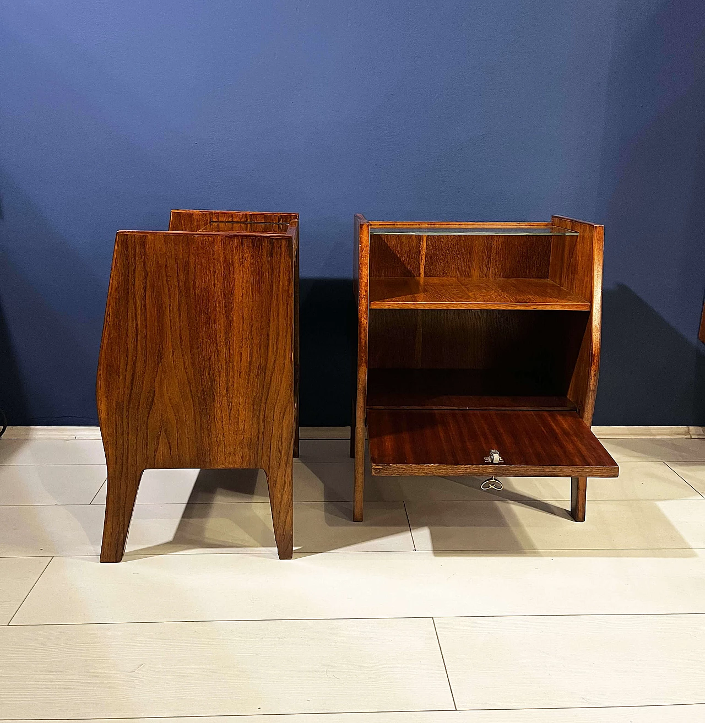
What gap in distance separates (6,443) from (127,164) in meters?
0.96

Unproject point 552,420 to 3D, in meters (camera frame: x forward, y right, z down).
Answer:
(1.64, 0.49, 0.14)

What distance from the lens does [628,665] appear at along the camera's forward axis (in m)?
1.21

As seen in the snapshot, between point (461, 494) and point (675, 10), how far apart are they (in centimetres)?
153

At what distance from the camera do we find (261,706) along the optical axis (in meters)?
1.11

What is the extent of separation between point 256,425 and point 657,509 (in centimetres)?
110

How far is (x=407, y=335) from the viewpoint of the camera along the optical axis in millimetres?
1986

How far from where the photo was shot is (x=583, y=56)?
199cm

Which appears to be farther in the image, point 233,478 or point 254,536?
point 233,478

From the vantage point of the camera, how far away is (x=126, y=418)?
1.41m

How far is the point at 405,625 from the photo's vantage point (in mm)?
1308

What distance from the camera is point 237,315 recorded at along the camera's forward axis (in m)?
1.37

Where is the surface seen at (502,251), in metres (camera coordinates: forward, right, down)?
(1.92, 0.42, -0.31)

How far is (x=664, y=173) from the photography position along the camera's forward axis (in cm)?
208

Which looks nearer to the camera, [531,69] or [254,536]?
[254,536]

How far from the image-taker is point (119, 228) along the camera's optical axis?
6.85 feet

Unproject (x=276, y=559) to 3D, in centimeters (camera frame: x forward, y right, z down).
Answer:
(154, -17, 45)

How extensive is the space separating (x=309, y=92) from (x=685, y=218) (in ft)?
4.01

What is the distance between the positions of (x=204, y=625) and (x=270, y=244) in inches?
29.5

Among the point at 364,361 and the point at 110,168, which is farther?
the point at 110,168

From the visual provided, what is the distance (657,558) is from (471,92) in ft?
4.52
